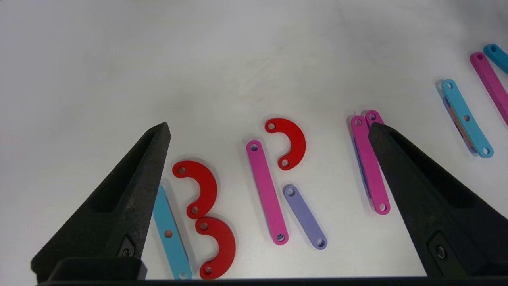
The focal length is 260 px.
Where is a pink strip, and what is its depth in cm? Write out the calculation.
Location: (274, 217)
Edge pixels: (252, 140), (282, 244)
Apparent size = √((282 − 252)² + (244 − 140)²) = 108 px
True size ≈ 13.2 cm
Distance from the camera = focal length × true size ÷ apparent size = 260 × 13.2 ÷ 108 = 31.8 cm
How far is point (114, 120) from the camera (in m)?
0.323
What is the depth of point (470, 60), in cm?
37.8
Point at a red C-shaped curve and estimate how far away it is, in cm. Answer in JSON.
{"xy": [191, 169], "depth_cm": 31.3}
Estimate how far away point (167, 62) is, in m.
0.340
